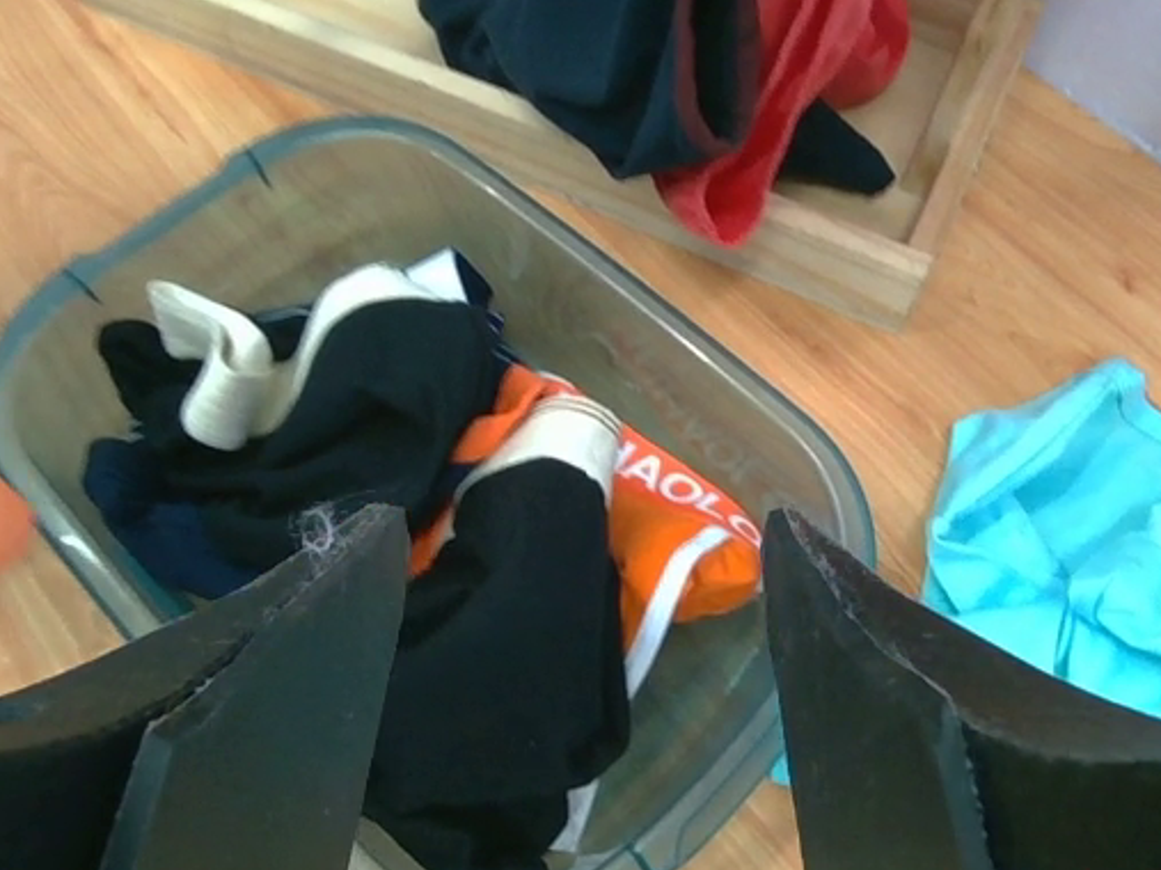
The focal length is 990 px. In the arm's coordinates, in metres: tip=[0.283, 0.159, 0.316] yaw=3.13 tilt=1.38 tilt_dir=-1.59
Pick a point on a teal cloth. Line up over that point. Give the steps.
Teal cloth: at (1134, 557)
Where the gripper would land: (583, 783)
Gap right in the picture ~ 0.237 m
Gap up in the picture ~ 0.097 m
Picture right, in the arm's axes = (cos(yaw), sin(yaw)) = (cos(3.13), sin(3.13)) = (-1.000, 0.012)
Picture up, in the arm's axes = (-sin(yaw), cos(yaw)) = (-0.012, -1.000)
Move = gap right * picture right + gap up * picture up = 0.237 * (-1.000, 0.012) + 0.097 * (-0.012, -1.000) = (-0.238, -0.094) m
New position = tip + move = (0.283, 0.159) + (-0.238, -0.094) = (0.045, 0.065) m
Length of the move = sqrt((-0.238)**2 + (-0.094)**2) = 0.256 m
Lined up before moving (within 0.02 m)? 0.256 >= 0.02, so no
